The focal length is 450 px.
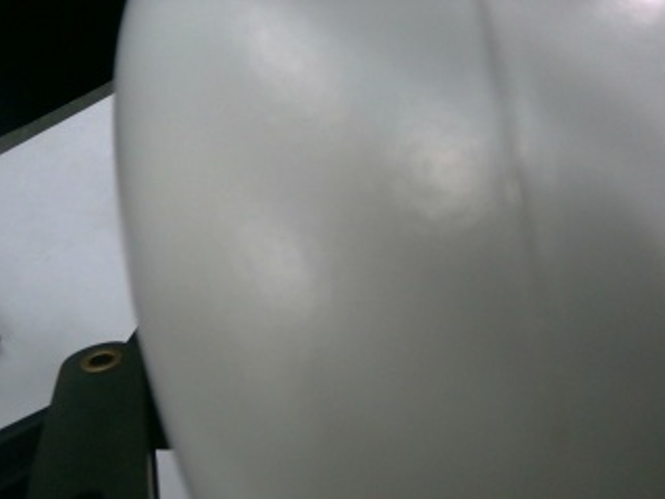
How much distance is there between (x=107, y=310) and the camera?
34.3 cm

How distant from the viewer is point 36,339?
326 mm

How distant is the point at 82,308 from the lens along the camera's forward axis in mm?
343

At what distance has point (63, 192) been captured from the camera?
0.412 meters

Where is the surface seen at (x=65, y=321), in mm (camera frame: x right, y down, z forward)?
(-207, 56, 336)

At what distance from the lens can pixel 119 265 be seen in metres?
0.368

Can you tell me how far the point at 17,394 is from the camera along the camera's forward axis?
0.989 feet

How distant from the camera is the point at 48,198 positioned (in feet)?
1.337

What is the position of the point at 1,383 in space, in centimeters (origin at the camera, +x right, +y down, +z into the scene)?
(-23.6, 9.6, 30.5)

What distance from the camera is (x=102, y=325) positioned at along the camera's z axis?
33.5 cm

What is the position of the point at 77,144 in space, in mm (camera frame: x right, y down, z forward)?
(-265, -109, 452)

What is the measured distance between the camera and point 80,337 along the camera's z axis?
0.329 metres
